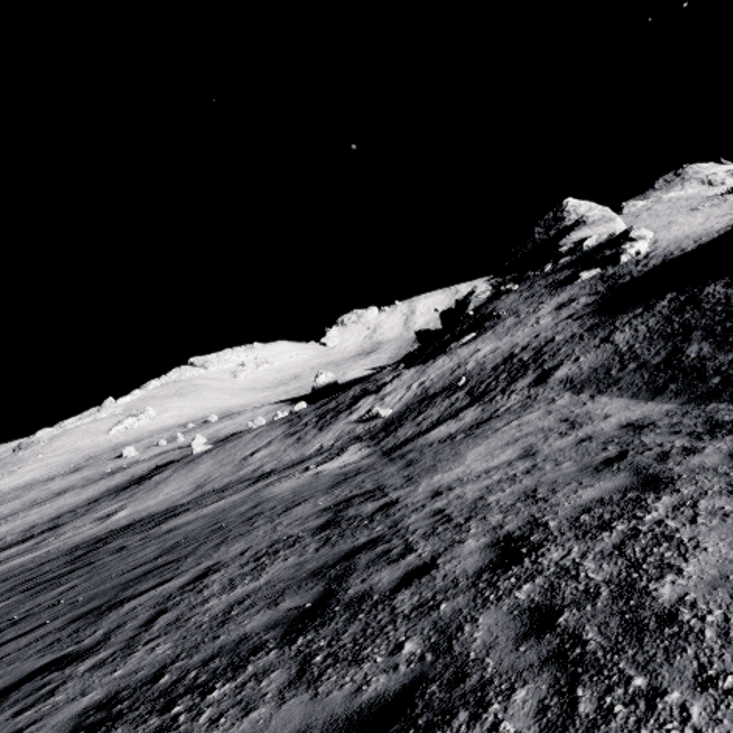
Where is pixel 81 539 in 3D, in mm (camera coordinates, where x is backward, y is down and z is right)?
(-25240, 7858, -12963)

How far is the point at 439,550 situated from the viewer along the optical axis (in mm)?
5871

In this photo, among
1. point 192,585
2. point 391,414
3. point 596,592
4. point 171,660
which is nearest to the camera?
point 596,592

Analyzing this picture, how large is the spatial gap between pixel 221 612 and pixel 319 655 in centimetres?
280

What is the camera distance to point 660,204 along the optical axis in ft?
197

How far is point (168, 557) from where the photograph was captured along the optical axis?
11.8 meters

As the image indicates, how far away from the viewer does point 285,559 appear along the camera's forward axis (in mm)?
8133

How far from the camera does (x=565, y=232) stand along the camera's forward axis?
204ft

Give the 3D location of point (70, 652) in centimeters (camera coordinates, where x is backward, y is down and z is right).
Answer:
(-729, 371, -381)

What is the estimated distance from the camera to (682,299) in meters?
18.8

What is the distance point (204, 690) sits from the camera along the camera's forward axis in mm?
4591

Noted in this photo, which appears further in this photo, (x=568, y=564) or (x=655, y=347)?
(x=655, y=347)

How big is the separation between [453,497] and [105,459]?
8654 cm

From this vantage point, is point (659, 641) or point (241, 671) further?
point (241, 671)

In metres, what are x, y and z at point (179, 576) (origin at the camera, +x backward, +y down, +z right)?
(-9.36, 3.60, -3.17)

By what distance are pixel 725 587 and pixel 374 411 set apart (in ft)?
83.7

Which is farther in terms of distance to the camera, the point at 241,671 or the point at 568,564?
the point at 241,671

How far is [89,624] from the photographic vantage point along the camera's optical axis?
838cm

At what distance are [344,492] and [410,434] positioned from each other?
843 centimetres

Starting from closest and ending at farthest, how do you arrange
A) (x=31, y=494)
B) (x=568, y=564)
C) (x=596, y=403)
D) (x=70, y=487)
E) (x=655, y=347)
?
(x=568, y=564) < (x=596, y=403) < (x=655, y=347) < (x=70, y=487) < (x=31, y=494)

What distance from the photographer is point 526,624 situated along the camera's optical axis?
11.6ft

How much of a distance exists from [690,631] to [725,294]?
59.1 feet

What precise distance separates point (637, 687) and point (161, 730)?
3.51 m
